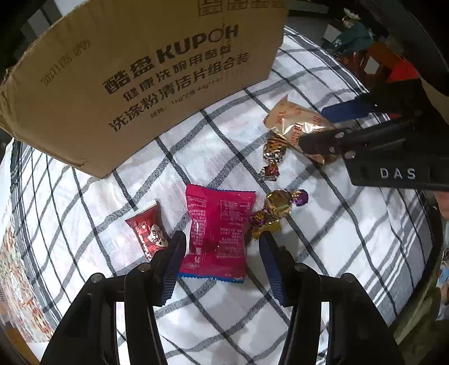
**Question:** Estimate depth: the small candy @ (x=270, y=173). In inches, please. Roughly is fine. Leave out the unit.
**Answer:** 6

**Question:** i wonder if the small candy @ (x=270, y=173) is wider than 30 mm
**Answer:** nope

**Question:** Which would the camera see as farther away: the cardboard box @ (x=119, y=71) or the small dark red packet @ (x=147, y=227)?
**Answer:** small dark red packet

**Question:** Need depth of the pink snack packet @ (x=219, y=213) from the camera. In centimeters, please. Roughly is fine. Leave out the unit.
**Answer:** 13

